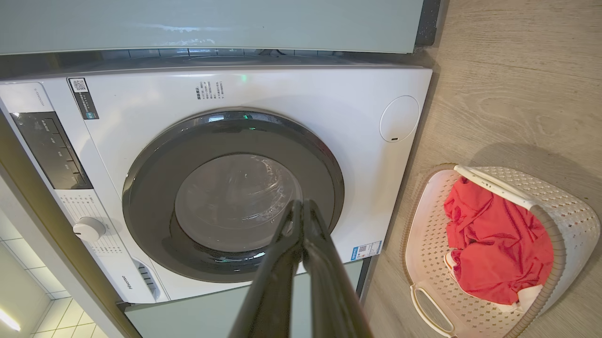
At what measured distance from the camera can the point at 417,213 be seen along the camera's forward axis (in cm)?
47.0

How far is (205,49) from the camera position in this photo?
1.333ft

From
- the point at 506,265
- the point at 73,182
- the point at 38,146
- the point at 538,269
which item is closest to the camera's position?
the point at 538,269

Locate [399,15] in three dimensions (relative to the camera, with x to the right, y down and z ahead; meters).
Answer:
(0.200, -0.305, 0.458)

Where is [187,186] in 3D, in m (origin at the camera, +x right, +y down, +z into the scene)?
(-0.241, 0.041, 0.503)

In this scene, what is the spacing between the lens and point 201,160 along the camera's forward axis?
0.452 meters

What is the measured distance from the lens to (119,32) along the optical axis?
36.5 centimetres

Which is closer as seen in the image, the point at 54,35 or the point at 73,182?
the point at 54,35

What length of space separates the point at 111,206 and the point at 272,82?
1.391 ft

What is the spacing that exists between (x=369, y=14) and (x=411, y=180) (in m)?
0.444

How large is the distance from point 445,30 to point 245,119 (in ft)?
1.613

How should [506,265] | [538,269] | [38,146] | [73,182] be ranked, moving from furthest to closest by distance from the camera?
1. [73,182]
2. [38,146]
3. [506,265]
4. [538,269]

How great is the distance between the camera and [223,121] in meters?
0.409

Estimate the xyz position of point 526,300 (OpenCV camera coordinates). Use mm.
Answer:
(358, 209, 344)

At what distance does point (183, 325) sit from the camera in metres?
0.726

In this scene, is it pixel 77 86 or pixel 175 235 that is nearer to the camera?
pixel 77 86

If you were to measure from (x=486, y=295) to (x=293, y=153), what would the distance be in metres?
0.441

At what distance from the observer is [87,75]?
1.222 feet

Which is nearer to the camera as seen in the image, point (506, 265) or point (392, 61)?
point (506, 265)

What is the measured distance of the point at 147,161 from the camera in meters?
0.423

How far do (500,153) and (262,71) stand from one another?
473mm

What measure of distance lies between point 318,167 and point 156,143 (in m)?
0.319

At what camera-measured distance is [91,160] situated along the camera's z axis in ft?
1.415
